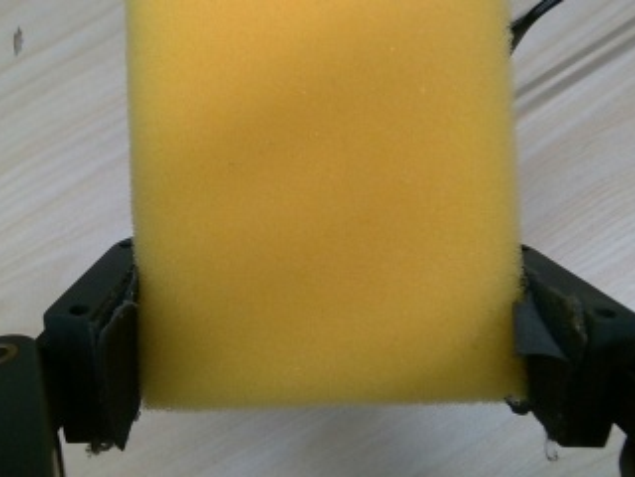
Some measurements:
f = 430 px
What distance separates the sponge at (322, 199) from the camera (m)? Roughly is fine. Just the number. -> 0.08
What distance separates the surface at (40, 104) from the surface at (447, 213) (m)? Roughly is fine. Just the number. -> 0.22
How far back from the lens is the surface at (483, 251) (m)? Roughly is fine. Just the number. -> 0.08
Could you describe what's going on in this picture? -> A black two-fingered gripper is holding a big yellow block of foam, with one finger on each side. Beneath it is a pale surface with a wood-grain pattern. Part of something thin and black pokes out near the top right.
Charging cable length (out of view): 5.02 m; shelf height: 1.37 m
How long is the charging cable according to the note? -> 5.02 m
What's farther from the viewpoint: the surface at (447, 213) or the surface at (40, 104)? -> surface at (40, 104)
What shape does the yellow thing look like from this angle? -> It looks like a rectangle with slightly soft edges.
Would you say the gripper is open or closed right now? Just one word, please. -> Open
